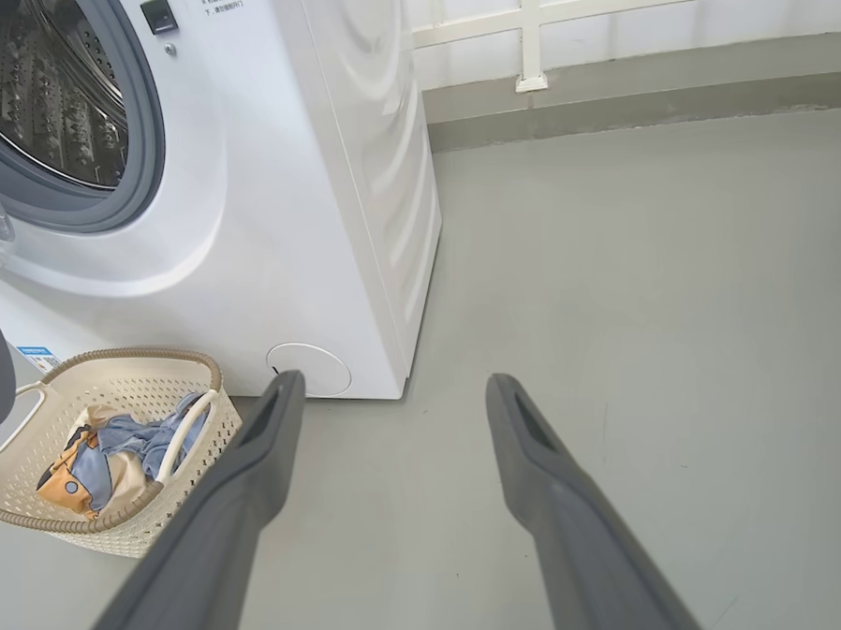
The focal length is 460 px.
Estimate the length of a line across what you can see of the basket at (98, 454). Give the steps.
True size ~ 22.4 cm
Endpoints: (50, 533), (165, 349)
Size in the image = sqrt((165 - 50)**2 + (533 - 349)**2) = 217 px
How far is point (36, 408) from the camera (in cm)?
55.8
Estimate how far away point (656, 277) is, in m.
0.617
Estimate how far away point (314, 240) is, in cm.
40.4
